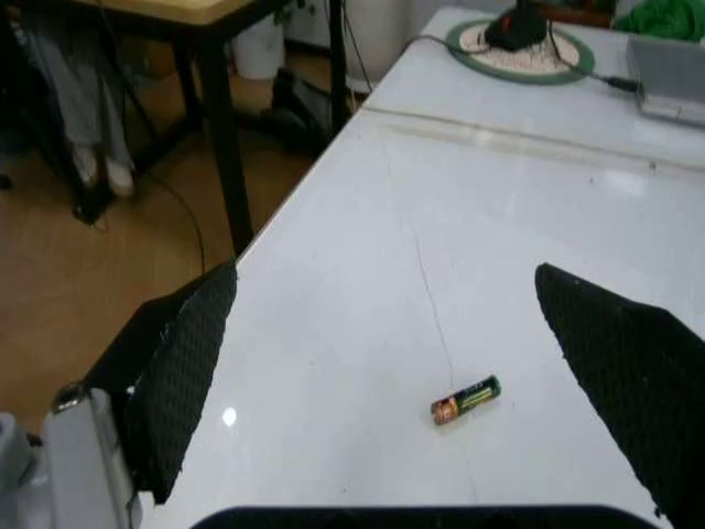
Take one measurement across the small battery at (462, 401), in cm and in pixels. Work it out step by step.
Physical size: about 4.3 cm
Edge pixels: (433, 416), (499, 385)
Size in pixels = sqrt((499 - 433)^2 + (416 - 385)^2) = 73 px
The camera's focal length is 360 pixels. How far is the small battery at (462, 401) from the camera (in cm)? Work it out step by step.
Distance from the camera = focal length * physical size / size in pixels = 360 * 4.3 / 73 = 21.2 cm
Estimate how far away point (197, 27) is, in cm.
82.9
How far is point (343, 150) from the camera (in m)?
0.37
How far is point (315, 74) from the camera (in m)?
2.39
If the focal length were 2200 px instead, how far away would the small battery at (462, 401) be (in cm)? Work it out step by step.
Distance from the camera = focal length * physical size / size in pixels = 2200 * 4.3 / 73 = 129.6 cm
